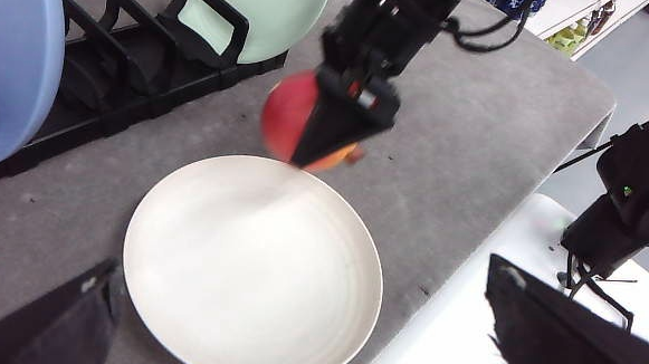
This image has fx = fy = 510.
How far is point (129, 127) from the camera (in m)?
0.48
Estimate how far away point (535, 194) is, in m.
0.60
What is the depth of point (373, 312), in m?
0.40
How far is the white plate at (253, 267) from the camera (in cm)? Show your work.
Physical span ≈ 20.1 cm
Edge pixels: (135, 213), (371, 331)
Apparent span = sqrt((371 - 135)^2 + (331 - 213)^2) = 264 px
Distance = focal length * physical span / apparent span = 510 * 20.1 / 264 = 38.8 cm
